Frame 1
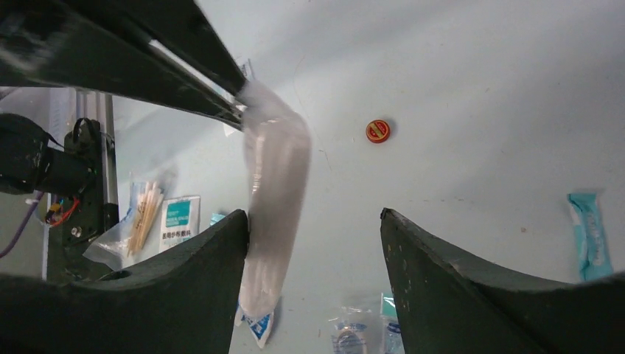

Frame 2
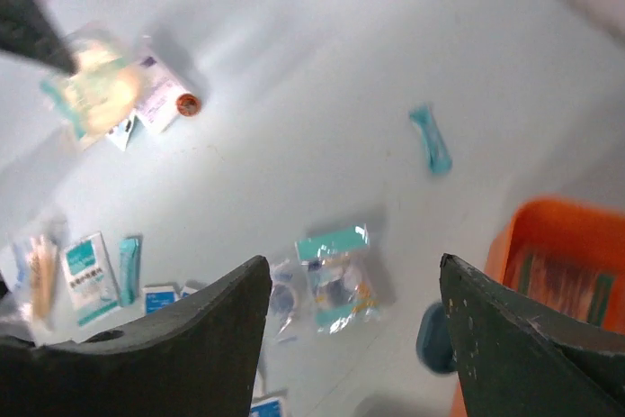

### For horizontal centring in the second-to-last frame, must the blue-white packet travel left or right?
left

